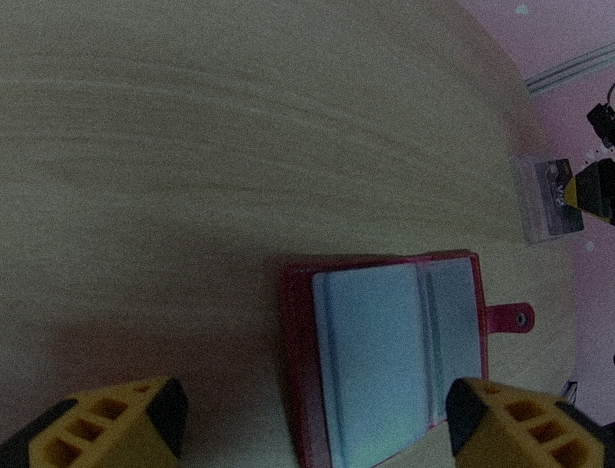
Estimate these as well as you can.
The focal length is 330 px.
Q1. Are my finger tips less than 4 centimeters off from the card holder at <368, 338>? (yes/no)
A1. no

